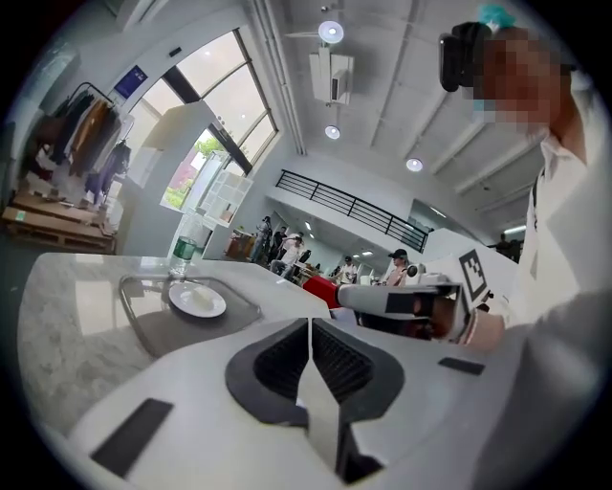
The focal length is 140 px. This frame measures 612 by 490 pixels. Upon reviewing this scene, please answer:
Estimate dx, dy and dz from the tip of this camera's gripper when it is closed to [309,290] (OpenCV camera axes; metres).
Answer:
(0.009, 0.519, 1.621)

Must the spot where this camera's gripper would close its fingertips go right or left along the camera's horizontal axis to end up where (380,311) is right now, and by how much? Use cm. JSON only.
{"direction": "right", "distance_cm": 6.6}

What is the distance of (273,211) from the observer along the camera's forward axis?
6.17m

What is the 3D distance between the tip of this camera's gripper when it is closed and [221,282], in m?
0.53

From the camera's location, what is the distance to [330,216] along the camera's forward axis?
479.1 cm

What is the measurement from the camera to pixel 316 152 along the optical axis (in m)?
5.41

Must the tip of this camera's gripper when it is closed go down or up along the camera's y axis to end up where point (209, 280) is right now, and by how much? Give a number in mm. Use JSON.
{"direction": "down", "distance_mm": 82}

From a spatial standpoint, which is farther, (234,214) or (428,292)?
(234,214)

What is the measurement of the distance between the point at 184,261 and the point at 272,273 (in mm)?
757

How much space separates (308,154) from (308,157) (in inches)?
6.11

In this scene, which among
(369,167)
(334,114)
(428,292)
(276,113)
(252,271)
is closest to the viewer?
(428,292)

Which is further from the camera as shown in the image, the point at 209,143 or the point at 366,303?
the point at 209,143

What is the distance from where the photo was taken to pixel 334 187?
513.0cm

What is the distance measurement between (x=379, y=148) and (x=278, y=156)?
13.168 ft

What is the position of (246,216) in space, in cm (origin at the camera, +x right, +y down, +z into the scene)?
(-206.9, -92.3, 456.7)

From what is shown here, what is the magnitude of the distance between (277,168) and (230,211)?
3078mm

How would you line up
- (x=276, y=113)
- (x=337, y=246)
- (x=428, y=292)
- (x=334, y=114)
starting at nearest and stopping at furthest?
(x=428, y=292) → (x=276, y=113) → (x=334, y=114) → (x=337, y=246)

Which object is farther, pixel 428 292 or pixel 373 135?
pixel 373 135

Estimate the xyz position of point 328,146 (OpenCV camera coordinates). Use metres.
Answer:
(0.863, -4.112, 5.374)

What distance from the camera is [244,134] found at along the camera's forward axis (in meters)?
3.30

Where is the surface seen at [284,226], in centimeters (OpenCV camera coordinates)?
(-117.6, -89.8, 711.4)

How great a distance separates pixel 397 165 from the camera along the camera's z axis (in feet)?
16.24

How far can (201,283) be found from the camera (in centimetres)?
41.2

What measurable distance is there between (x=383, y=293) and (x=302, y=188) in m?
5.57

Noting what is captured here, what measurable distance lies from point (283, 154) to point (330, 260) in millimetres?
5456

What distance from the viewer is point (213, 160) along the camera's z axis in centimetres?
317.9

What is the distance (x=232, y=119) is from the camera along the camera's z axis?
2699mm
